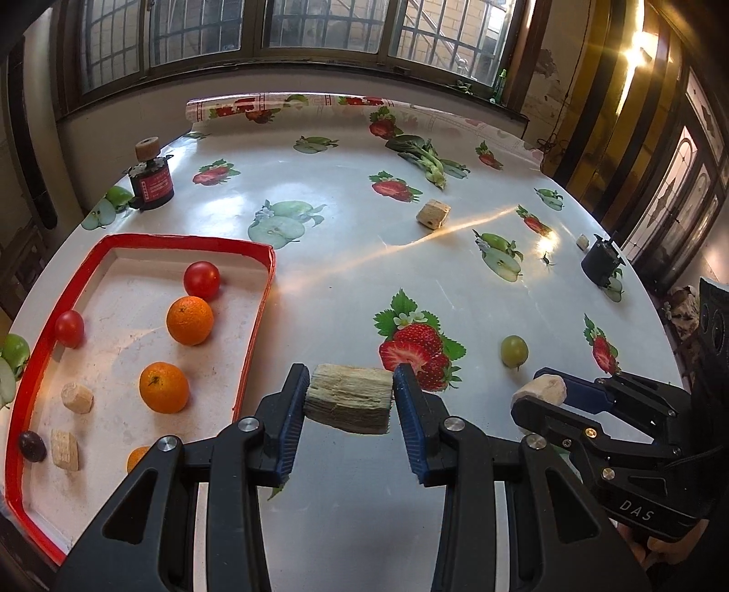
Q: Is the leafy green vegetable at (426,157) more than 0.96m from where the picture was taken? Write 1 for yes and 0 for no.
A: 0
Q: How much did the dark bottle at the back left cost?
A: Can't tell from the photo.
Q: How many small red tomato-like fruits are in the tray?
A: There are two small red tomato-like fruits in the tray.
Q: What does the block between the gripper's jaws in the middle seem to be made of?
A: It looks like it is made of rough, pale wood.
